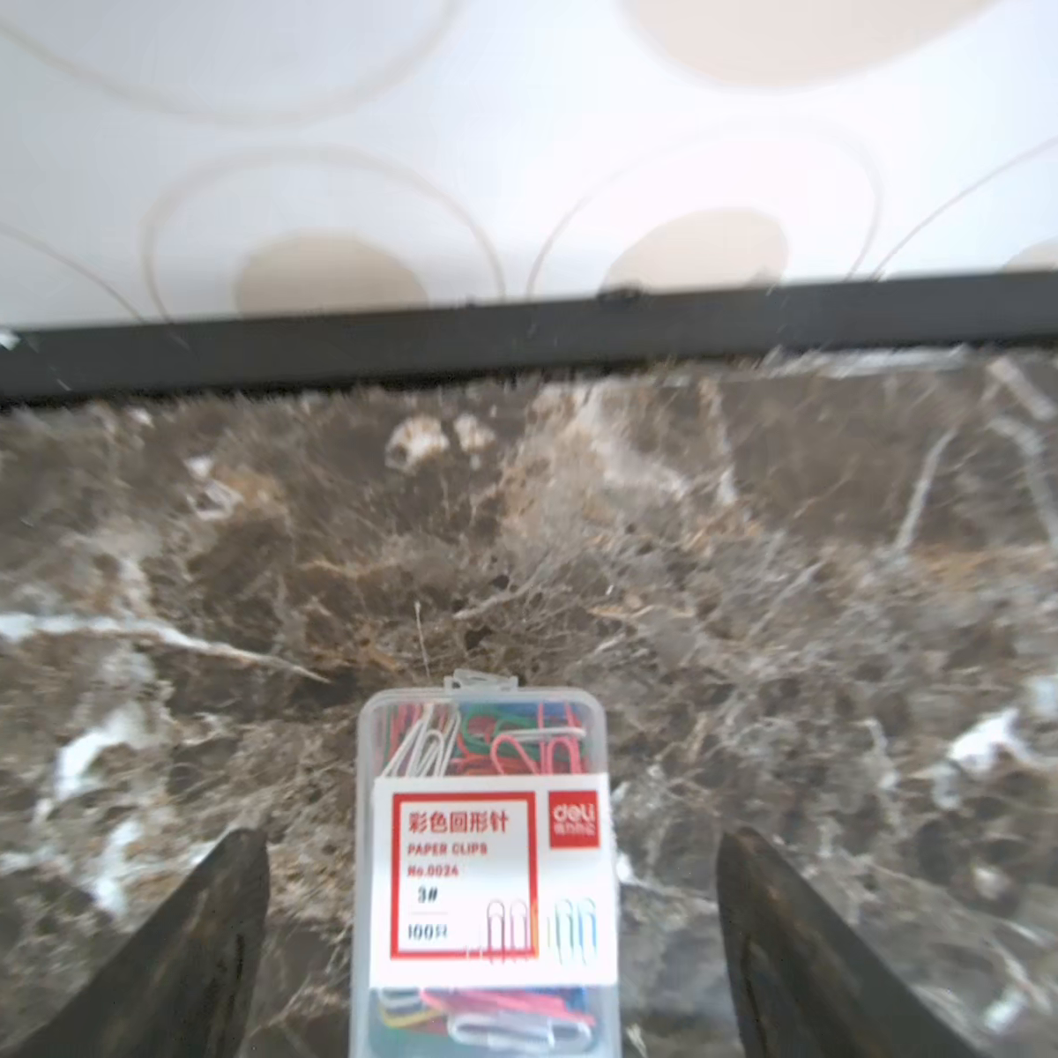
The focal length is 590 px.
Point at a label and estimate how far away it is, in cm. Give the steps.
Position in the image: (494, 909)
Edge pixels: (374, 884), (614, 879)
Span in the image = sqrt((614 - 374)^2 + (884 - 879)^2) = 240 px
True span: about 4.8 cm
Depth = focal length * true span / span in the image = 590 * 4.8 / 240 = 11.8 cm
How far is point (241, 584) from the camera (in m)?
0.149
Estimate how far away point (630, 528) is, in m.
0.153
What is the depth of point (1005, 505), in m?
0.156
